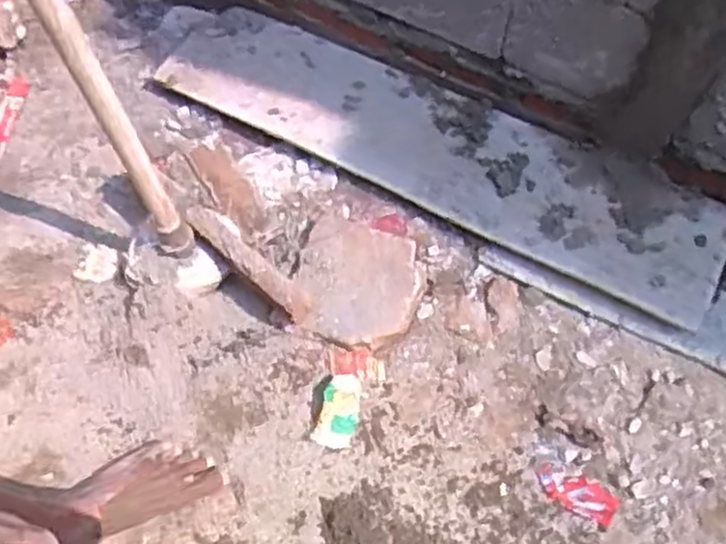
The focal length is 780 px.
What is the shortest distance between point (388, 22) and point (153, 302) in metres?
0.595

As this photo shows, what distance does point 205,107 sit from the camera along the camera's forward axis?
1.323 metres

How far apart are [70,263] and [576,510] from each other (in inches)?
33.20

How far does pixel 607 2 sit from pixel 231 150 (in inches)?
24.67

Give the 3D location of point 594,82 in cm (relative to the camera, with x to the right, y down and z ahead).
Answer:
(34.1, -28.0, 115.0)

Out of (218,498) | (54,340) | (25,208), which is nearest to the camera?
(218,498)

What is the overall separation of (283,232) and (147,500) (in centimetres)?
44.7

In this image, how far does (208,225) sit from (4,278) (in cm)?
36.1

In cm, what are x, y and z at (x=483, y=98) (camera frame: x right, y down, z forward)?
(19.9, -28.7, 129.0)

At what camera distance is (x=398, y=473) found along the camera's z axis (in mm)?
1084

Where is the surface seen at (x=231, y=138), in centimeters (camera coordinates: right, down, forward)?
(-22.3, -22.6, 130.9)

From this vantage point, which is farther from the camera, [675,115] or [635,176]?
[635,176]

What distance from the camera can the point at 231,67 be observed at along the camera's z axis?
1389 millimetres

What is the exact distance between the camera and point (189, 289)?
114.5 cm

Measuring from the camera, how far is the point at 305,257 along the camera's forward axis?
1182 millimetres

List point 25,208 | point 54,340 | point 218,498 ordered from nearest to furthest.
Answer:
point 218,498 → point 54,340 → point 25,208

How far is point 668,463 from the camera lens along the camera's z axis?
1096 mm

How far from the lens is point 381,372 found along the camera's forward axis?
44.93 inches

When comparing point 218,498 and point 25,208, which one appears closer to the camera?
point 218,498

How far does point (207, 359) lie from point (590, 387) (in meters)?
0.564

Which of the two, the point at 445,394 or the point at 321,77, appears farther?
the point at 321,77

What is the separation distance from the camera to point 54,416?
3.662 ft

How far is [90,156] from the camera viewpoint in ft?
4.309
